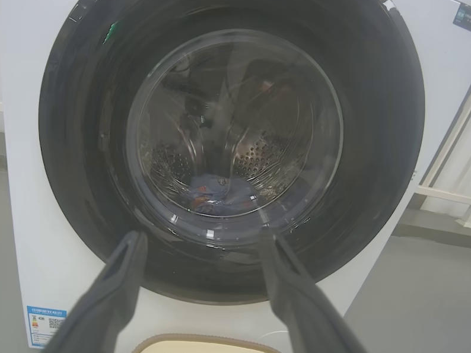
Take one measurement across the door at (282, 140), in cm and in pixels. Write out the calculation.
Physical span: about 47.3 cm
Endpoints: (40, 140), (420, 140)
Span in pixels = 420 - 40 = 380 px
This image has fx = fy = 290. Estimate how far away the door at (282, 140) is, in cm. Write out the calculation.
Depth = focal length * physical span / span in pixels = 290 * 47.3 / 380 = 36.1 cm
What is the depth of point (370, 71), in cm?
33.7
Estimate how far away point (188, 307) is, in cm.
52.1
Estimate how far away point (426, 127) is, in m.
0.41
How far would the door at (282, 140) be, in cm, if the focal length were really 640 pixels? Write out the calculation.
Depth = focal length * physical span / span in pixels = 640 * 47.3 / 380 = 79.7 cm
